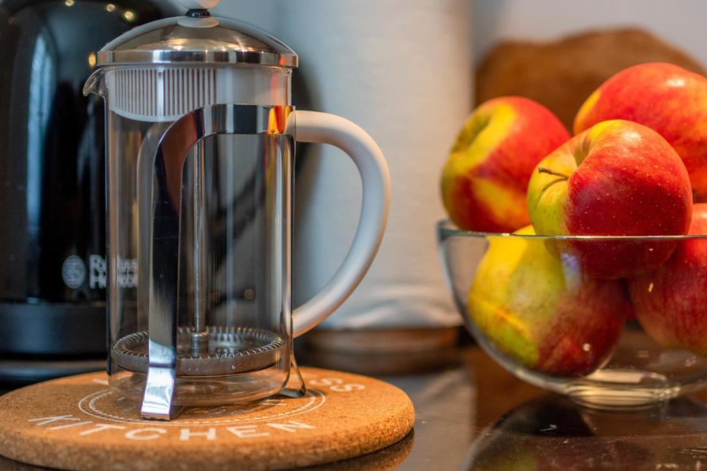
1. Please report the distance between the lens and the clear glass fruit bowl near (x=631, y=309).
Maybe 73 centimetres.
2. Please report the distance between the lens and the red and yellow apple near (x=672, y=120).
Maybe 76 centimetres.
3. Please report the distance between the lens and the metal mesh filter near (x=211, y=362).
Maybe 68 centimetres.
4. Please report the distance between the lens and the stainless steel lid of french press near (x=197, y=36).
Maybe 67 centimetres.
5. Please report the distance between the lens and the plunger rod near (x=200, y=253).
Maybe 71 centimetres.
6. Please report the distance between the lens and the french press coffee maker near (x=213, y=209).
Maybe 72 centimetres.
